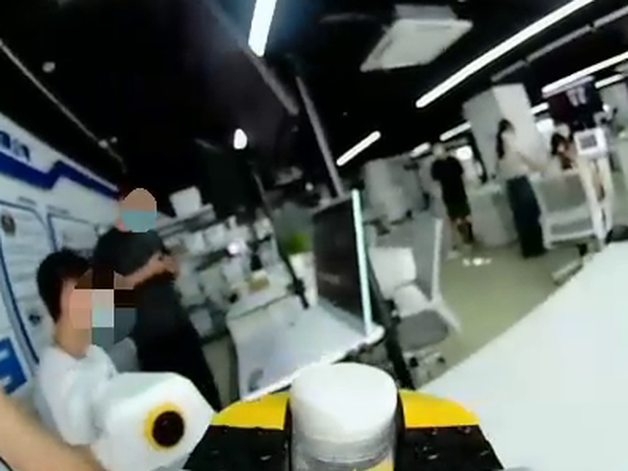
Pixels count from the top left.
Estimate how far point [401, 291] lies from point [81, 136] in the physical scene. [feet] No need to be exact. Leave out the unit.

12

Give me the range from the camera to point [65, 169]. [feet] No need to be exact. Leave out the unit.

8

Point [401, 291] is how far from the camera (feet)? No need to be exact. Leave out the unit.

6

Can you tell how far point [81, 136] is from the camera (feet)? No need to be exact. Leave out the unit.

10

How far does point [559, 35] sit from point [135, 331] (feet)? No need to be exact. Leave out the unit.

19

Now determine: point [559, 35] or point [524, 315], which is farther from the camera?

point [559, 35]

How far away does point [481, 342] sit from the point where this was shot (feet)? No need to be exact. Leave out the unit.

6

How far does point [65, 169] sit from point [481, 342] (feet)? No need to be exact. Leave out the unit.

13

